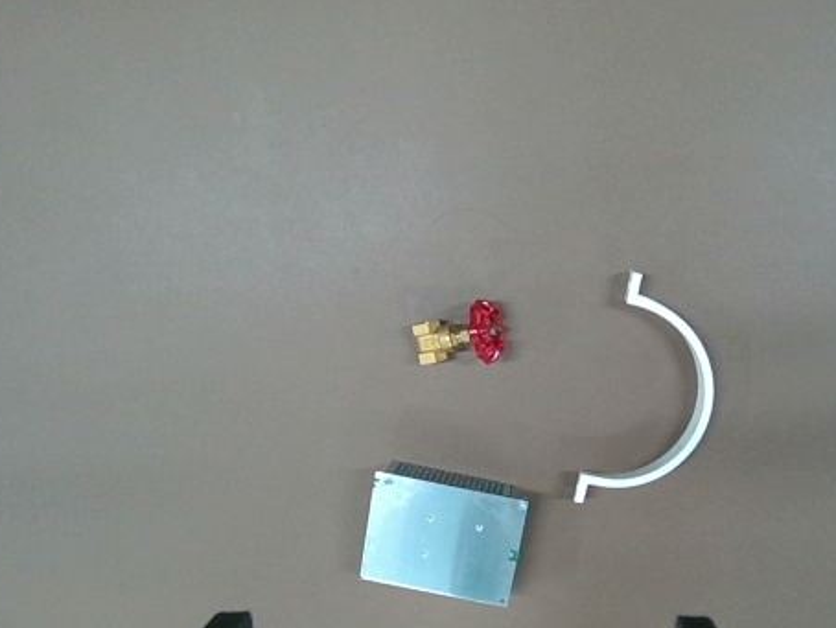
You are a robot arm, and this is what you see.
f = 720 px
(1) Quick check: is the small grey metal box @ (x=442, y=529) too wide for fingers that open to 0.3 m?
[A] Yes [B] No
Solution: B
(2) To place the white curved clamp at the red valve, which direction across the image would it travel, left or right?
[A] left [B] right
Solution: A
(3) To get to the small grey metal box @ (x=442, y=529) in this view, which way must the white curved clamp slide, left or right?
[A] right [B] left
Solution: B
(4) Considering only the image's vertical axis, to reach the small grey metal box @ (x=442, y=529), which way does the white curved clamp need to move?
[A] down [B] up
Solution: A
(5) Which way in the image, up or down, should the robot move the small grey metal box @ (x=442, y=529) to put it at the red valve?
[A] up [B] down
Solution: A
